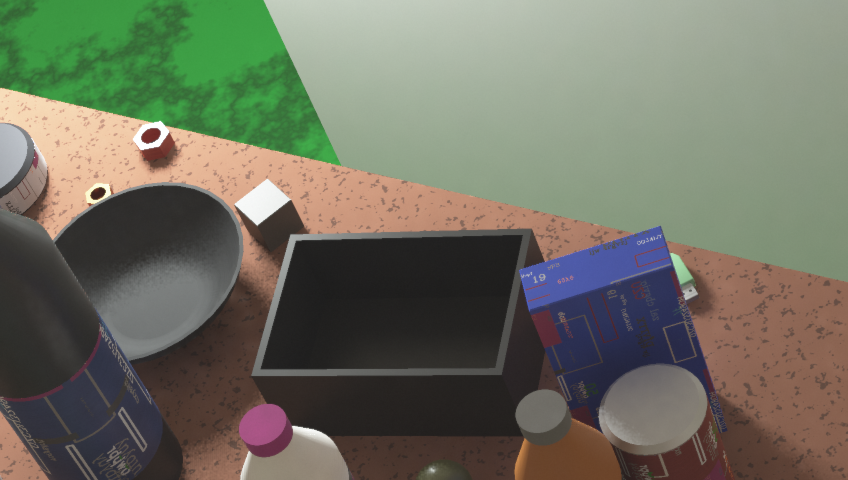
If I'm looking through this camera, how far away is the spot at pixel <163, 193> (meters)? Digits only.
1.83

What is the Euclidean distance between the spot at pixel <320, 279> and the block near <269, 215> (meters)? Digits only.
0.07

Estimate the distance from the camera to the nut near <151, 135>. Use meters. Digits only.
1.92

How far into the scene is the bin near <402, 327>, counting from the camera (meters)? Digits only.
1.73

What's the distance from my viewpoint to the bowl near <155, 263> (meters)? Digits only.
1.83

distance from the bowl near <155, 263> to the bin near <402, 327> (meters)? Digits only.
0.21

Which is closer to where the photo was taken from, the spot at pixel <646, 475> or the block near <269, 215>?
spot at pixel <646, 475>

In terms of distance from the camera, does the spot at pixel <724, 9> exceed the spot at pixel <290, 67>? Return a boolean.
false

